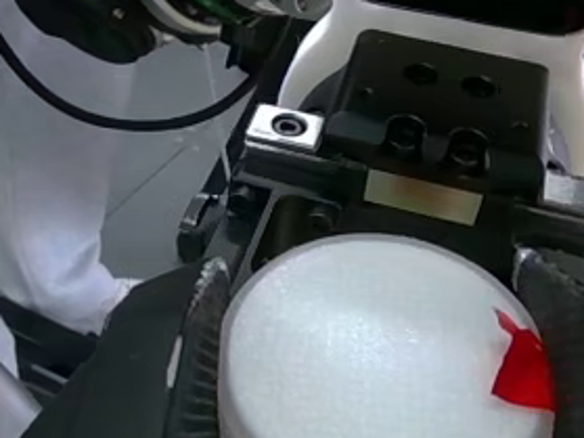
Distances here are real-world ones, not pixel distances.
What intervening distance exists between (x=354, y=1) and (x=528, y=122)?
0.03 meters

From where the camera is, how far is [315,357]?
89 mm

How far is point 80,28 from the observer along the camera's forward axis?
33.9 centimetres

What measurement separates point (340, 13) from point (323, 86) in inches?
0.59

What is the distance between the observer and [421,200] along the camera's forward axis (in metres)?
0.13

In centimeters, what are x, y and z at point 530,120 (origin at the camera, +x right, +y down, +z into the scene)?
(3.8, -1.6, 13.0)

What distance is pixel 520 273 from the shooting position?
0.10 m

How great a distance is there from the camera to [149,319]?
0.08 m

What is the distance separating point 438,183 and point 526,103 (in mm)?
20

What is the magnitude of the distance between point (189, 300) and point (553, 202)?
0.07 meters

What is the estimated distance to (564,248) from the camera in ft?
0.41

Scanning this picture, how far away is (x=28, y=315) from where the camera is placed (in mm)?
1070

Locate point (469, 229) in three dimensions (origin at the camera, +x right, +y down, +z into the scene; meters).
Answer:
(0.028, 0.002, 0.128)

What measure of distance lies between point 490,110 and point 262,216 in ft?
0.13

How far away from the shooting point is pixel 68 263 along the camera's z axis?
105.3 centimetres

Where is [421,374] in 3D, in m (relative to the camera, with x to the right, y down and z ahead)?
(0.014, 0.017, 0.088)

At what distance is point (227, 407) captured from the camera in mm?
88
